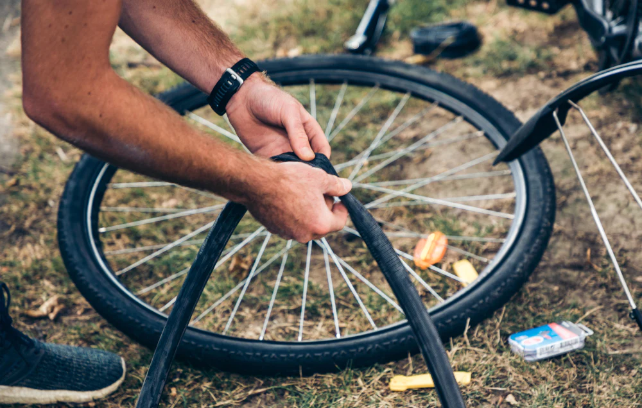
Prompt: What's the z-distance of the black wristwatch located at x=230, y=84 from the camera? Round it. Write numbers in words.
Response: Eighty-five centimetres

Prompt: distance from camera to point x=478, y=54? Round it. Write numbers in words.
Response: One hundred thirty-three centimetres

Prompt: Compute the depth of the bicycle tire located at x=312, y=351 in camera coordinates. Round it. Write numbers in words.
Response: Eighty-nine centimetres

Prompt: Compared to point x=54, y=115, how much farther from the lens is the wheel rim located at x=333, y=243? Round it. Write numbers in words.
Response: Forty-one centimetres

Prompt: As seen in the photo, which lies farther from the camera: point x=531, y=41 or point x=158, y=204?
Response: Point x=531, y=41

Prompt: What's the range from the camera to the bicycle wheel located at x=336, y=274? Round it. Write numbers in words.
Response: One hundred two centimetres

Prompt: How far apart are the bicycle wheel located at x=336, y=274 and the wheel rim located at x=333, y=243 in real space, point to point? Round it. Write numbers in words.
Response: Six centimetres

